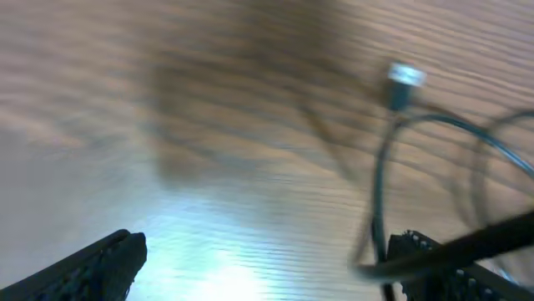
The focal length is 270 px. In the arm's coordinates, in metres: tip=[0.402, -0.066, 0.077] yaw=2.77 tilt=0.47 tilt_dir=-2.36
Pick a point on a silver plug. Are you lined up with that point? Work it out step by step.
Silver plug: pixel (407, 79)
Spot straight below the gripper: (241, 198)
Gap right in the picture: about 0.118 m
Gap up in the picture: about 0.083 m
Picture right, in the arm's axes = (cos(yaw), sin(yaw)) = (cos(2.77), sin(2.77)) = (-0.932, 0.363)
Picture up, in the arm's axes = (-sin(yaw), cos(yaw)) = (-0.363, -0.932)
Move = gap right * picture right + gap up * picture up = 0.118 * (-0.932, 0.363) + 0.083 * (-0.363, -0.932) = (-0.140, -0.035) m
Goal = tip + move = (0.402, -0.066) + (-0.140, -0.035) = (0.262, -0.101) m
Length of the move = sqrt((-0.140)^2 + (-0.035)^2) = 0.144 m
Lined up (within 0.02 m)? 0.144 >= 0.02, so no
